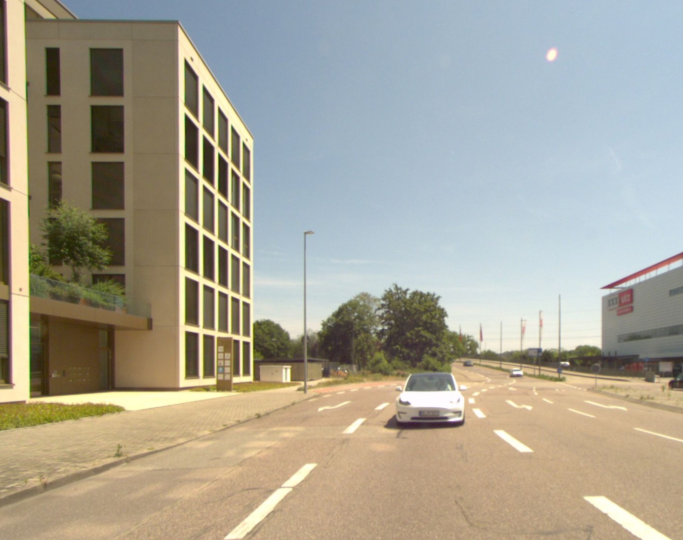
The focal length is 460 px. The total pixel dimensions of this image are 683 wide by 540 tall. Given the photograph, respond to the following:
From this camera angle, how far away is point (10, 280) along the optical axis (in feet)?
60.7

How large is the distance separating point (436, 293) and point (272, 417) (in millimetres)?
59439

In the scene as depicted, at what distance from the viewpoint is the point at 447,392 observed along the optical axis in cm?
1373

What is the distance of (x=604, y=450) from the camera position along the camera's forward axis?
778 centimetres

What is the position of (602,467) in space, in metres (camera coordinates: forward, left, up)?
(6.47, -4.21, -3.10)

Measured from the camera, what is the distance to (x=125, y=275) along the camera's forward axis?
31.5 m

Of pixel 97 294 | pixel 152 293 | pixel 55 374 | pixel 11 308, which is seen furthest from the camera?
pixel 152 293

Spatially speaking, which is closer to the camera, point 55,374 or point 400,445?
point 400,445

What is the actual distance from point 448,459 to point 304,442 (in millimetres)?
4034

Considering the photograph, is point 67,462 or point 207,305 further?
point 207,305

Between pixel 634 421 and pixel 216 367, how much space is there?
96.6 feet

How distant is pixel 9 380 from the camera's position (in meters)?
17.7

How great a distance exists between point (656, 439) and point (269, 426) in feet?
34.8

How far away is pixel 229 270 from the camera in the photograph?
39.4m

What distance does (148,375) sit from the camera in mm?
30080

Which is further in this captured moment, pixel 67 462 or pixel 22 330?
pixel 22 330

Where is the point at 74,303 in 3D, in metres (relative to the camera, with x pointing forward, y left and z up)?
(25.74, 13.32, -1.97)

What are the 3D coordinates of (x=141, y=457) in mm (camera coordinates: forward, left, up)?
(9403, 4026, -3797)

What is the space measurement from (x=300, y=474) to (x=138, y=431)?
768 centimetres

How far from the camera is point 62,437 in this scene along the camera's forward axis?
11958 mm

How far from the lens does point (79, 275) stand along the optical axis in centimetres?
2817

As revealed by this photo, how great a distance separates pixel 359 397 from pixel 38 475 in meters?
18.9

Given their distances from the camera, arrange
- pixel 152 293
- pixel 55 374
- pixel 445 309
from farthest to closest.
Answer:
1. pixel 445 309
2. pixel 152 293
3. pixel 55 374
